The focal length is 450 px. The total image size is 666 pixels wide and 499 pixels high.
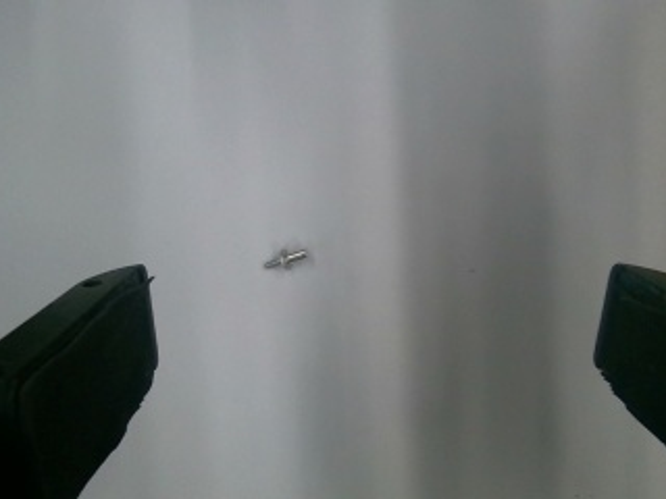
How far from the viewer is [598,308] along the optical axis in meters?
0.200

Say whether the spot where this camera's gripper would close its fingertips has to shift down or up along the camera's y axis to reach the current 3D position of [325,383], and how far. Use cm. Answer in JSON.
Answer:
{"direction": "down", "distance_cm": 5.0}

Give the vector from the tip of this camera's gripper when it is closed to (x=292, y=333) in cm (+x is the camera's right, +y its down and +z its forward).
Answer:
(-2.6, 2.9, 7.8)

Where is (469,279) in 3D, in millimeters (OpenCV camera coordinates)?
(59, 13, 195)

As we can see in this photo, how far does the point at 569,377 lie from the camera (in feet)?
0.655

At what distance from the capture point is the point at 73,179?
0.600 ft

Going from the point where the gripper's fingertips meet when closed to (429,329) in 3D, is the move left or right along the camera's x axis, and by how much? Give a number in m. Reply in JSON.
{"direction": "right", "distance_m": 0.033}

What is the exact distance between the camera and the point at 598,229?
0.199 metres

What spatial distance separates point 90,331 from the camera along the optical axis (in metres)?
0.068

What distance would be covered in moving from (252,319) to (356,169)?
7.6 cm

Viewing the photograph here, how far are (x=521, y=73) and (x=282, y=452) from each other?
192 millimetres

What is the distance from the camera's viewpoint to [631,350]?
81 mm

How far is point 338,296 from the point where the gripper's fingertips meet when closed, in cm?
8.0

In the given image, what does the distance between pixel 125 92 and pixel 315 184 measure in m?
0.086

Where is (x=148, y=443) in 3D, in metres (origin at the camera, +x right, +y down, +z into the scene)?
(-0.076, 0.081, 0.187)

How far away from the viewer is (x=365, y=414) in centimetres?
19.3

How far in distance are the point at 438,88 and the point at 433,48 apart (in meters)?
0.017

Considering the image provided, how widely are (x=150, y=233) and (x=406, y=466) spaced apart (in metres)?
0.147

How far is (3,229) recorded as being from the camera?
7.13 inches

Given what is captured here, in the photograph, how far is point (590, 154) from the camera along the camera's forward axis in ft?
0.649

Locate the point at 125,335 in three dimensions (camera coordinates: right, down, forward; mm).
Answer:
(-36, 15, 78)

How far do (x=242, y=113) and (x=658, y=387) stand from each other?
16.5 centimetres
